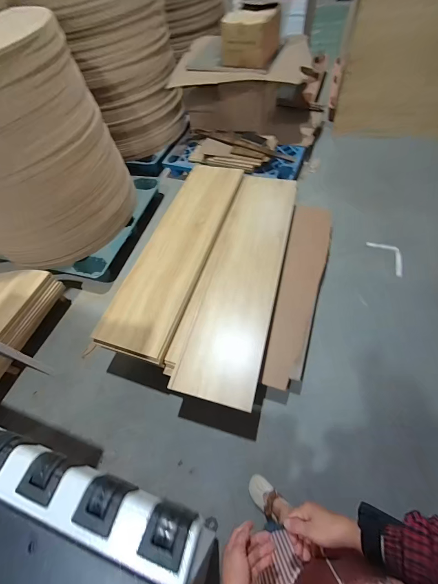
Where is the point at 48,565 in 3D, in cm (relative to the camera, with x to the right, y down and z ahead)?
(-22.4, 35.8, 34.2)

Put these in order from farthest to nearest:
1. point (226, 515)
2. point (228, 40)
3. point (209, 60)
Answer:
point (209, 60) > point (228, 40) > point (226, 515)

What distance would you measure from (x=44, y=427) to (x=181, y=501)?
0.767 metres

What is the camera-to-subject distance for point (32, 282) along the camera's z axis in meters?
1.386

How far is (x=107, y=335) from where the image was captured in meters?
1.222

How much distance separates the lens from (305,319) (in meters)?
1.267

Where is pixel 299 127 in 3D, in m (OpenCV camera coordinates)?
(0.667, -1.362, 2.157)

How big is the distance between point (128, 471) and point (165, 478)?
169 millimetres

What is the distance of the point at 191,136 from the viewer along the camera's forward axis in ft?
7.271

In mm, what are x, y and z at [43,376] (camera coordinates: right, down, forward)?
(-947, 455, 1409)

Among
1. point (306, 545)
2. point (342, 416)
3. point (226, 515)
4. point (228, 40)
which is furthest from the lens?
point (228, 40)

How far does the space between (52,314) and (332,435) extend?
161.0 centimetres

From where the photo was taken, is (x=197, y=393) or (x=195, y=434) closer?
(x=197, y=393)

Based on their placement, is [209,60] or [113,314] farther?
[209,60]

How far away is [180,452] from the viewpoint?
3.827ft

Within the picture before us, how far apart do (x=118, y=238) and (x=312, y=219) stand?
124.2cm

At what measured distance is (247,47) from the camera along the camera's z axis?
1537mm

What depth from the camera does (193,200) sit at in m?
1.687

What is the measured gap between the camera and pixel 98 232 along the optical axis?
1.655 m

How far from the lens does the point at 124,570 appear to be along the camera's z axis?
33.2 cm

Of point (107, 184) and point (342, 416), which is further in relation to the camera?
point (107, 184)

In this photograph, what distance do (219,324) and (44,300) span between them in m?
0.992

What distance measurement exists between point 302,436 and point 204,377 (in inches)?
20.04
